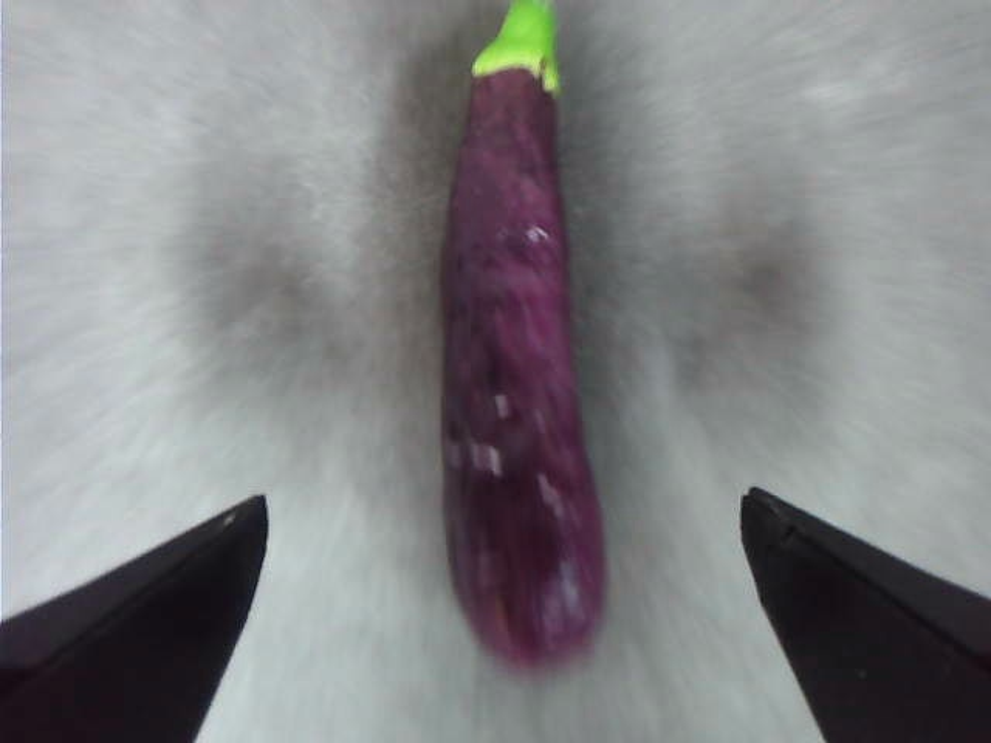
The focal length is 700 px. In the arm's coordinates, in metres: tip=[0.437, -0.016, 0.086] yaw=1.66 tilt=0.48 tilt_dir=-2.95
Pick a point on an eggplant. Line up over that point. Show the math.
Eggplant: pixel (511, 403)
Where the gripper would land: (515, 502)
Gap right in the image ≈ -0.001 m
Gap up in the image ≈ 0.024 m
Image right, in the arm's axes = (cos(yaw), sin(yaw)) = (cos(1.66), sin(1.66)) = (-0.089, 0.996)
Image up, in the arm's axes = (-sin(yaw), cos(yaw)) = (-0.996, -0.089)
Move = gap right * image right + gap up * image up = -0.001 * (-0.089, 0.996) + 0.024 * (-0.996, -0.089) = (-0.024, -0.003) m
Goal = tip + move = (0.437, -0.016) + (-0.024, -0.003) = (0.413, -0.019) m
Length of the move = sqrt((-0.024)^2 + (-0.003)^2) = 0.024 m
Already lined up (within 0.02 m)? 0.024 >= 0.02, so no
